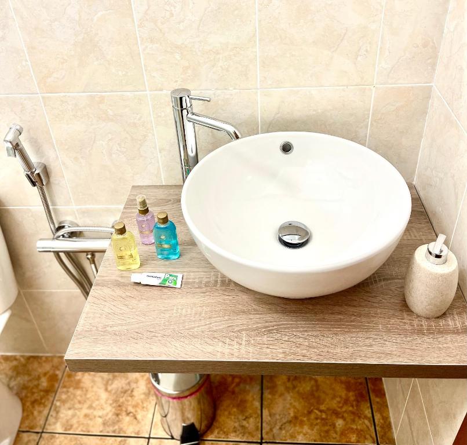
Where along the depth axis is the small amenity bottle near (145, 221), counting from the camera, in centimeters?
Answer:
About 141.8cm
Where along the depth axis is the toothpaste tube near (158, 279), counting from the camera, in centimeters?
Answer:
About 134.7cm
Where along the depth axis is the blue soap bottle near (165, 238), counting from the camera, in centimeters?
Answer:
About 137.3cm
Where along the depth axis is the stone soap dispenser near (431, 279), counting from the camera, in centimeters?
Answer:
About 121.8cm
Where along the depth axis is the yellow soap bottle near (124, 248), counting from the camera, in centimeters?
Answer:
About 136.1cm
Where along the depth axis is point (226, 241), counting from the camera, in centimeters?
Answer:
About 133.2cm
